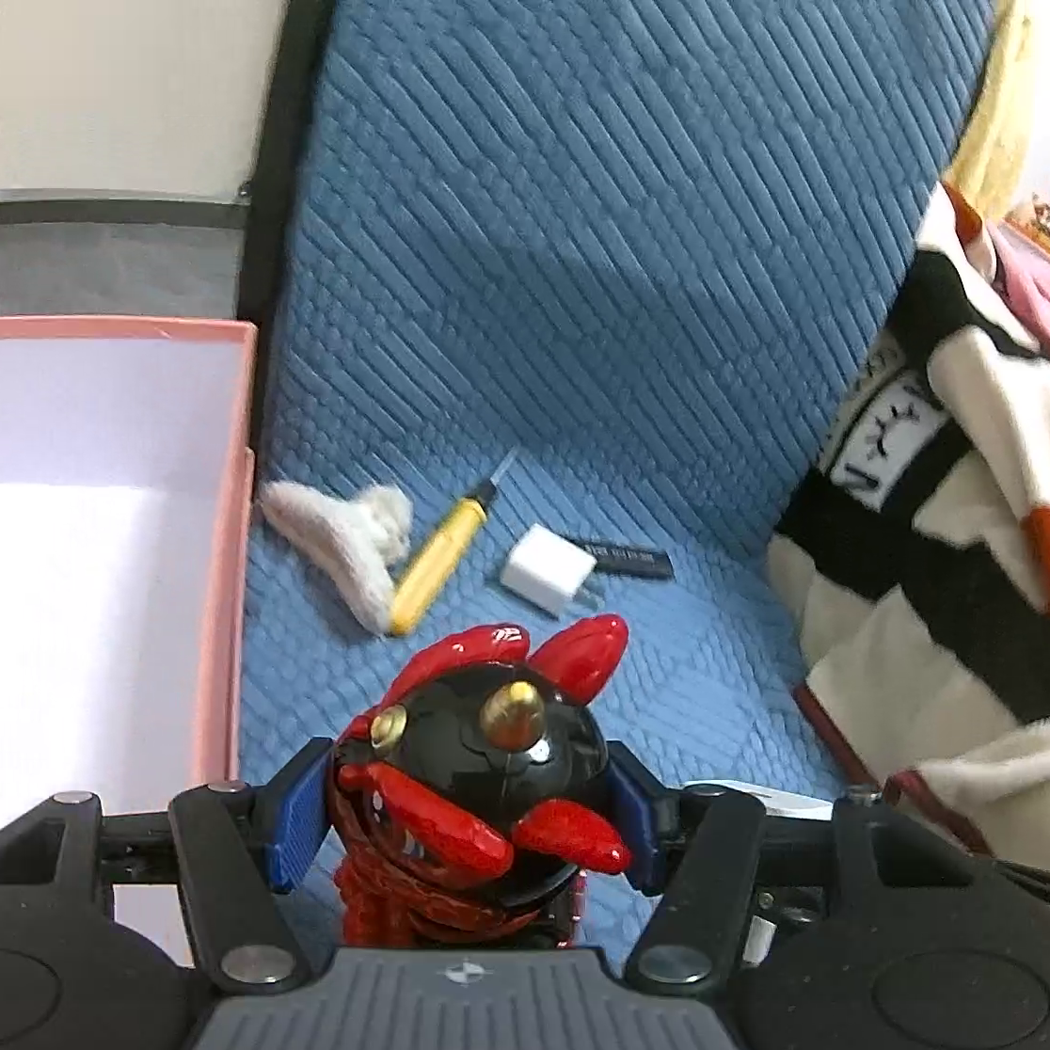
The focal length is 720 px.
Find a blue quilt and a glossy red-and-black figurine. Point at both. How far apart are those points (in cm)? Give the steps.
Blue quilt: pixel (613, 240), depth ≈ 34.0 cm
Glossy red-and-black figurine: pixel (468, 787), depth ≈ 11.8 cm
Gap across the image ≈ 23.1 cm
Depth gap = 34.0 − 11.8 = 22.2 cm
Straight-line distance = √(gap across the image² + depth gap²) = √(23.1² + 22.2²) = 32.0 cm
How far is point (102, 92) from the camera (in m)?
0.26
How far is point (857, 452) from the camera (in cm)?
42.7
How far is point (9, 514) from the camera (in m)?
0.36
